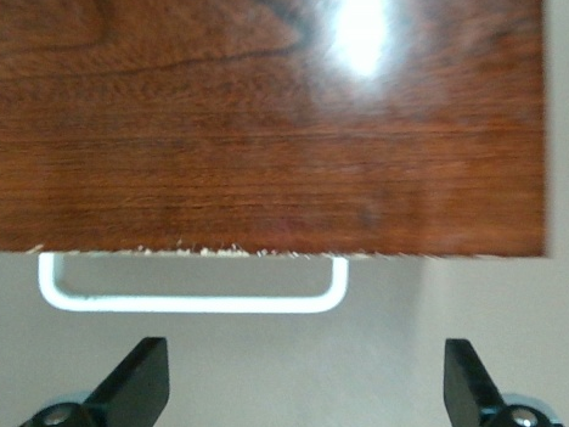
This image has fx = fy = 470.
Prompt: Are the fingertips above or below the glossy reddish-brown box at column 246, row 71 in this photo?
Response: Below.

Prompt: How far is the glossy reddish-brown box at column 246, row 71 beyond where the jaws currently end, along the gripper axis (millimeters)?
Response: 57 millimeters.

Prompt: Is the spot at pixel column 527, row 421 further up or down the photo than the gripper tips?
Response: Down.

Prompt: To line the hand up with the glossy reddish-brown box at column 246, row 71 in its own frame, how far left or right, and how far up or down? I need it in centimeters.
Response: Left by 3.0 centimeters, up by 10.9 centimeters.

